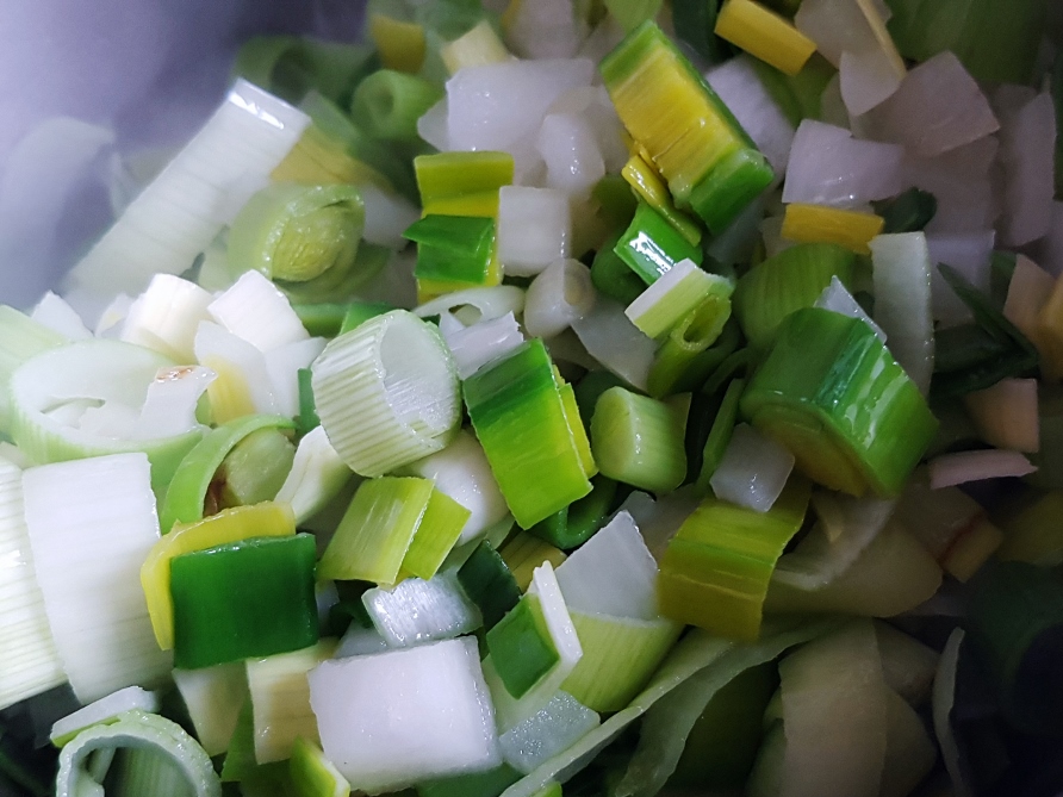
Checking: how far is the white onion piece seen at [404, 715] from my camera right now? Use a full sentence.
The image puts the white onion piece seen at [404, 715] at a depth of 148 mm.

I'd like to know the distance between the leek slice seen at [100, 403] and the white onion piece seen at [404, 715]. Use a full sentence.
Taking depth into account, the leek slice seen at [100, 403] and the white onion piece seen at [404, 715] are 69 mm apart.

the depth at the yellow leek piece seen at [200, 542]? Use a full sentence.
The distance between the lens and the yellow leek piece seen at [200, 542] is 156 mm.

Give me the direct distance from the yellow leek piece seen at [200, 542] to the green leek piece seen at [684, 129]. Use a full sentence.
The 3D distance between the yellow leek piece seen at [200, 542] and the green leek piece seen at [684, 129] comes to 83 mm.

